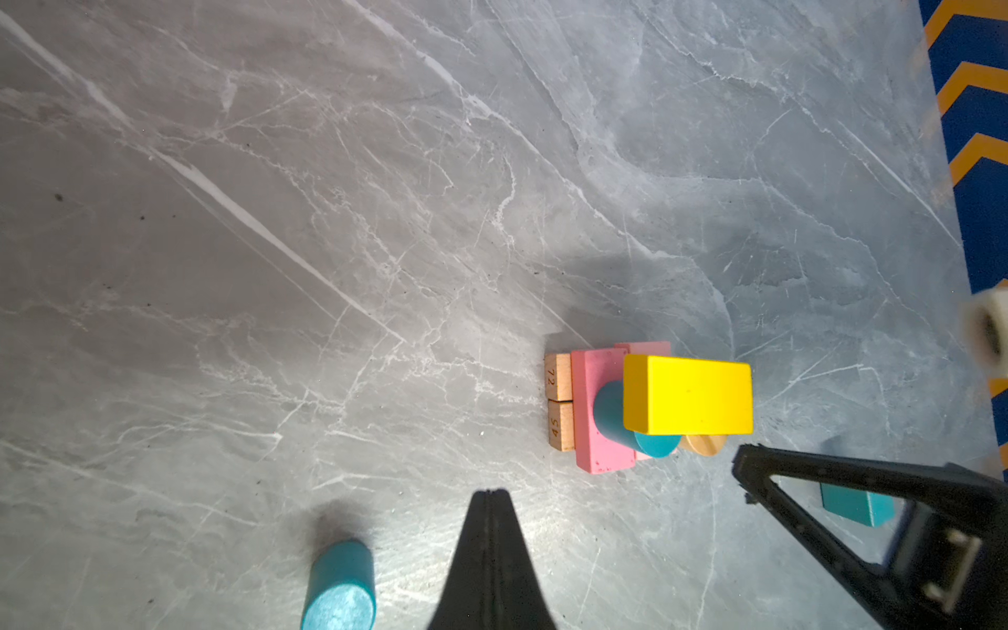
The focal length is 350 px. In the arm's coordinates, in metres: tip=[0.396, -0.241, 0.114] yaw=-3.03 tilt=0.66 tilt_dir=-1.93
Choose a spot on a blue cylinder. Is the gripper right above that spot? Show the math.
Blue cylinder: pixel (341, 607)
Going straight down, the gripper lands at: (425, 433)
Gap right in the image ≈ -0.037 m
Gap up in the image ≈ -0.056 m
Image right, in the arm's axes = (cos(yaw), sin(yaw)) = (cos(-3.03), sin(-3.03)) = (-0.994, -0.111)
Image up, in the arm's axes = (-sin(yaw), cos(yaw)) = (0.111, -0.994)
Move = gap right × image right + gap up × image up = -0.037 × (-0.994, -0.111) + (-0.056) × (0.111, -0.994) = (0.031, 0.060) m
Goal = tip + move = (0.396, -0.241) + (0.031, 0.060) = (0.427, -0.181) m
Length of the move = √(0.031² + 0.060²) = 0.068 m
Lined up (within 0.02 m)? 0.068 ≥ 0.02, so no
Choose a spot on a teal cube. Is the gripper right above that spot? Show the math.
Teal cube: pixel (869, 508)
Going straight down, the gripper lands at: (425, 433)
Gap right in the image ≈ 0.317 m
Gap up in the image ≈ -0.068 m
Image right, in the arm's axes = (cos(yaw), sin(yaw)) = (cos(-3.03), sin(-3.03)) = (-0.994, -0.111)
Image up, in the arm's axes = (-sin(yaw), cos(yaw)) = (0.111, -0.994)
Move = gap right × image right + gap up × image up = 0.317 × (-0.994, -0.111) + (-0.068) × (0.111, -0.994) = (-0.323, 0.032) m
Goal = tip + move = (0.396, -0.241) + (-0.323, 0.032) = (0.073, -0.209) m
Length of the move = √((-0.323)² + 0.032²) = 0.325 m
Lined up (within 0.02 m)? 0.325 ≥ 0.02, so no
